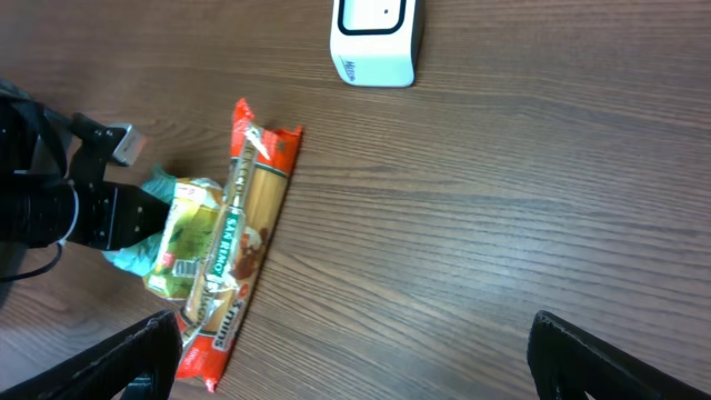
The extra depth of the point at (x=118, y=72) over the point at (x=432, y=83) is 7.7 inches.
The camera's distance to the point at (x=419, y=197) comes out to 14.6 inches.
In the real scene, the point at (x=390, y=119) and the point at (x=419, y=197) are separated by 3.9 inches, point to point.
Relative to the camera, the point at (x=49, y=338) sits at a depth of 19.1 inches.
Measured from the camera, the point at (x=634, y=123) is 12.7 inches away.
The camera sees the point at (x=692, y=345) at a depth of 10.6 inches.
